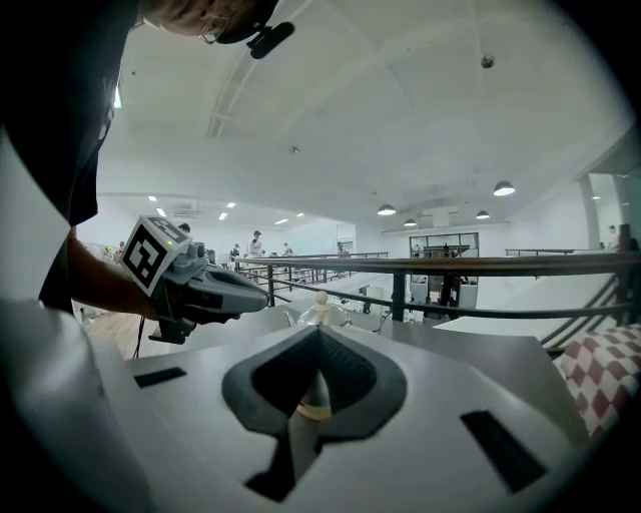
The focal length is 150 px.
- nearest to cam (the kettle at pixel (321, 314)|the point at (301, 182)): The kettle at pixel (321, 314).
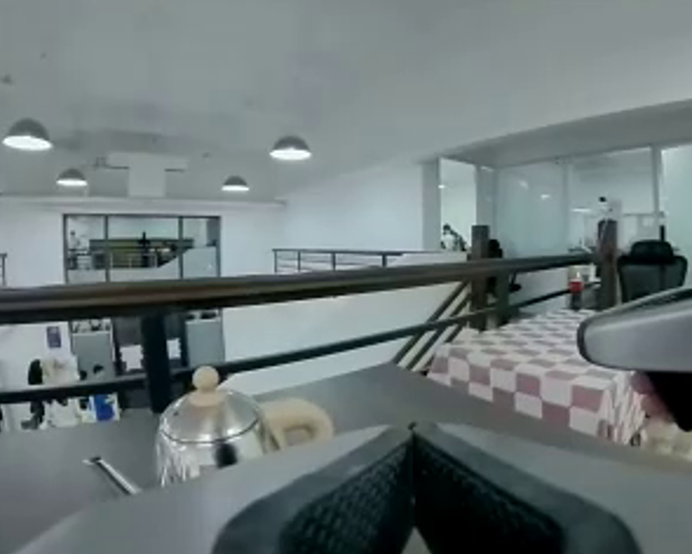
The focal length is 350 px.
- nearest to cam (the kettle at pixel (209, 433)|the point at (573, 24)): The kettle at pixel (209, 433).
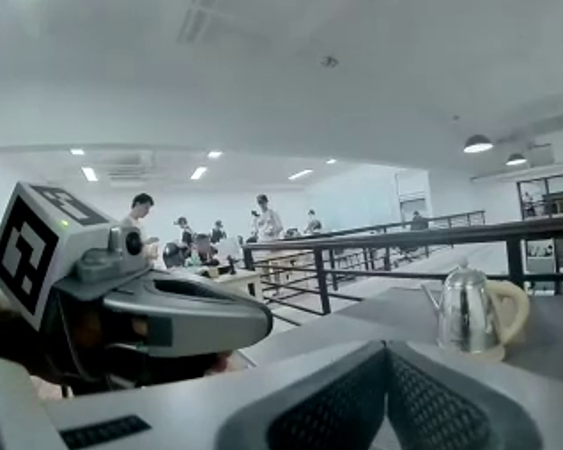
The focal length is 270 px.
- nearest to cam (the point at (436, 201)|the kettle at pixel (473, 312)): The kettle at pixel (473, 312).
